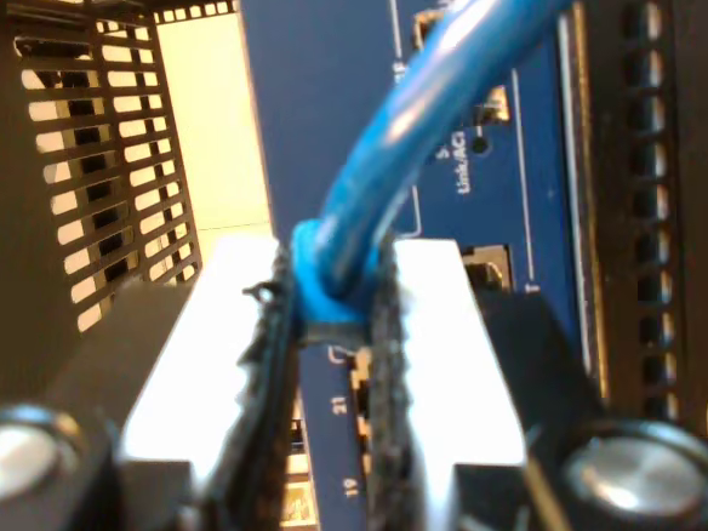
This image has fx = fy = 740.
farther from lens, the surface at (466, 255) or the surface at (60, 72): The surface at (60, 72).
